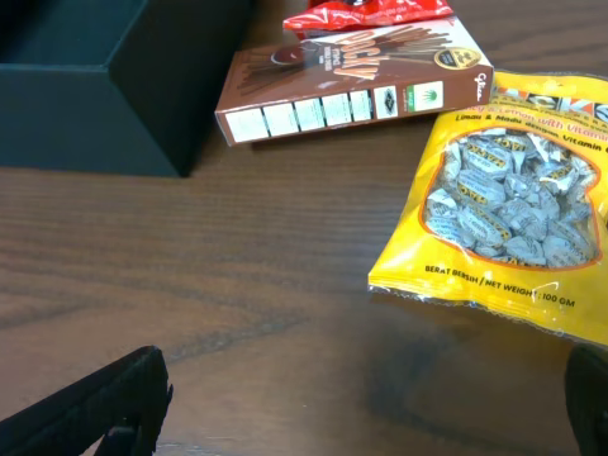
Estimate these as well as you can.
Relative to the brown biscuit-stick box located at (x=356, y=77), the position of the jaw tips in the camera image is lower.
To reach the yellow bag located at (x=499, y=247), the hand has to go right.
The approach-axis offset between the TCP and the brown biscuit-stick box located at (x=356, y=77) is 159 millimetres.
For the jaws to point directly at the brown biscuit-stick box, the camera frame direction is up.
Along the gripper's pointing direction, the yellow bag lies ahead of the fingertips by 87 millimetres.
